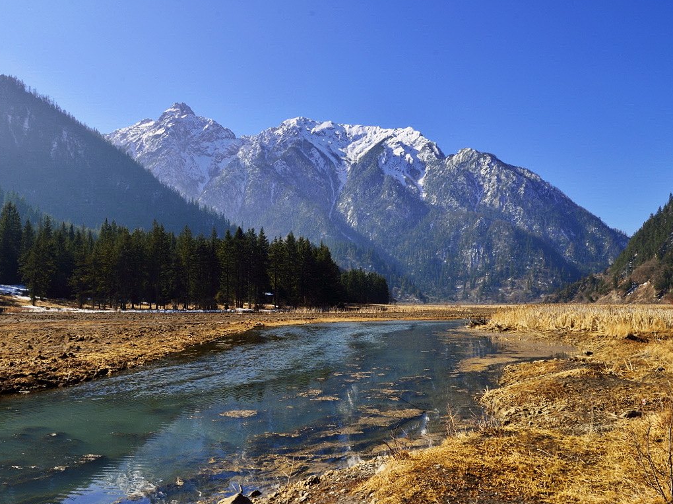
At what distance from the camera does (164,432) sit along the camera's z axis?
42.5 feet

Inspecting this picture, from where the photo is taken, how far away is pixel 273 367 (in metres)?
23.8

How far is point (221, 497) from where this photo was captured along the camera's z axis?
8.62 metres

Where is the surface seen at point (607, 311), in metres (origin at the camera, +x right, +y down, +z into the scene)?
(25.57, 5.67, 38.67)

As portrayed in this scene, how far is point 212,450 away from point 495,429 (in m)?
7.49

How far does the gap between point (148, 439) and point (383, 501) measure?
9255 mm

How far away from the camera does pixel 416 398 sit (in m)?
16.7

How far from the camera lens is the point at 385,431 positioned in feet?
41.3

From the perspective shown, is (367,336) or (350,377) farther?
(367,336)

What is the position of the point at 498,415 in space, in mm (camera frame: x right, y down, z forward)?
(5216, 5288, 13213)

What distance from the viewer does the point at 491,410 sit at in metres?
14.0

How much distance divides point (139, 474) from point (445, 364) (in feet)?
61.3

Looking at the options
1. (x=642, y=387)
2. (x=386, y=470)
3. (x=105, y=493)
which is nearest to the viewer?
(x=386, y=470)

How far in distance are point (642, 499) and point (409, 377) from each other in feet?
52.6

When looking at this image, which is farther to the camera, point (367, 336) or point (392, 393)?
point (367, 336)

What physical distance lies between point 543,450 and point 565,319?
3774 cm

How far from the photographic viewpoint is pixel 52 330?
3655 cm

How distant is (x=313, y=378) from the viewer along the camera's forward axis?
68.6ft

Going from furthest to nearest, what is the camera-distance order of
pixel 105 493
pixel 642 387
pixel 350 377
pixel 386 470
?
pixel 350 377 > pixel 642 387 > pixel 105 493 > pixel 386 470

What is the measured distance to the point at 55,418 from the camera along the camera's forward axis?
1405 cm

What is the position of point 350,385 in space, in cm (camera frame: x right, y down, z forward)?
(64, 632, 1940)

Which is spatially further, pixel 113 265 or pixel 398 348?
pixel 113 265

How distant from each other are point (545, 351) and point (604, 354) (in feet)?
18.6
